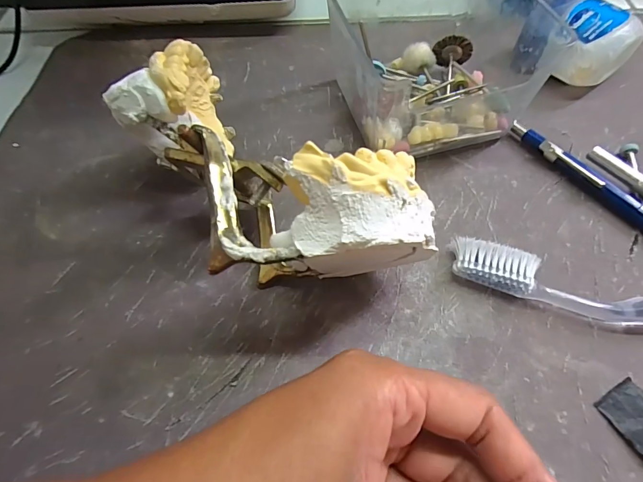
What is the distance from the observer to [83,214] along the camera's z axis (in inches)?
8.10

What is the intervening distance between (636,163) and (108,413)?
28.8 cm

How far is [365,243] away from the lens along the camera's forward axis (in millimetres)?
125

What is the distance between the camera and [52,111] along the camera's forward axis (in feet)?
0.824

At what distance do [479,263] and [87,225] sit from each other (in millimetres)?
201

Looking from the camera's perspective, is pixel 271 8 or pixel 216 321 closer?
pixel 216 321

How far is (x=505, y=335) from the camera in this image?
0.543ft

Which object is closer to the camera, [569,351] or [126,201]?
[569,351]

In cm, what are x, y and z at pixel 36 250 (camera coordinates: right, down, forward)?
(-14.9, 0.5, 19.5)

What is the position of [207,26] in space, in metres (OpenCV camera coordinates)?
(-0.085, -0.160, 0.278)

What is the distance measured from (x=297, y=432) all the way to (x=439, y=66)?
0.765 feet

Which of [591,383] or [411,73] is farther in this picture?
[411,73]

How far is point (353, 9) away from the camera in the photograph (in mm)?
218

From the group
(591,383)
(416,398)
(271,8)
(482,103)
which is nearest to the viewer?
(416,398)

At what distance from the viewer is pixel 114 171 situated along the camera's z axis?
221 millimetres

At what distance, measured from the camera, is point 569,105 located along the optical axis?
0.233 metres

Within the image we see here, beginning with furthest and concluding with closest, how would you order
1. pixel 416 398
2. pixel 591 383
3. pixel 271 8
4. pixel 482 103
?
1. pixel 271 8
2. pixel 482 103
3. pixel 591 383
4. pixel 416 398

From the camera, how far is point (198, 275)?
7.30 inches

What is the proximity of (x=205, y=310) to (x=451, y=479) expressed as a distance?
0.120 m

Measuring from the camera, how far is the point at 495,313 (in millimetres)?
170

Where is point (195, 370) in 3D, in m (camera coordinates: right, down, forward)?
(-0.055, 0.056, 0.163)

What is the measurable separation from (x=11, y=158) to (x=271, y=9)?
194mm
